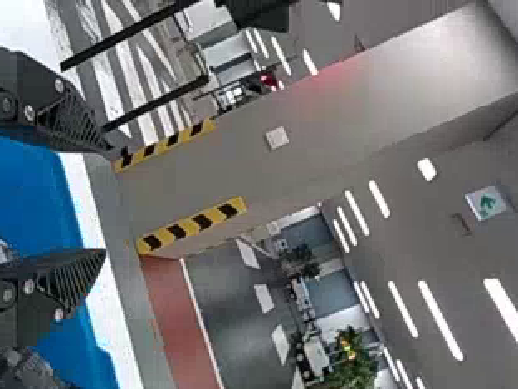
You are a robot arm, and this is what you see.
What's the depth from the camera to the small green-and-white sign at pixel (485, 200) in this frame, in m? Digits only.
2.827
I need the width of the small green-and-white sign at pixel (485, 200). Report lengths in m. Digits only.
0.250
